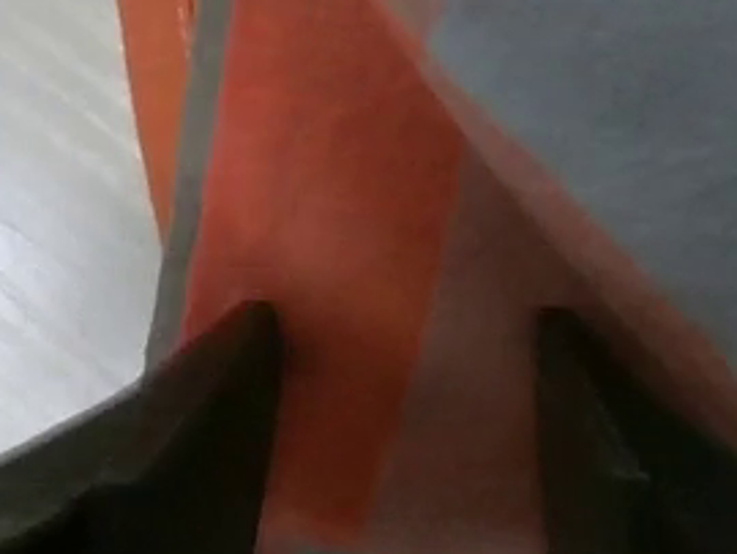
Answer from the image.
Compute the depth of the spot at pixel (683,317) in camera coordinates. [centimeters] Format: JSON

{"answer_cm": 13.7}

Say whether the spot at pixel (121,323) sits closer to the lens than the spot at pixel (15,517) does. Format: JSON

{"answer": false}

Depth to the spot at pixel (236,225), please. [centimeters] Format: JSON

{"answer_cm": 14.8}

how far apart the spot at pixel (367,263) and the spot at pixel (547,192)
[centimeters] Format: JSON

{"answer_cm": 2.6}

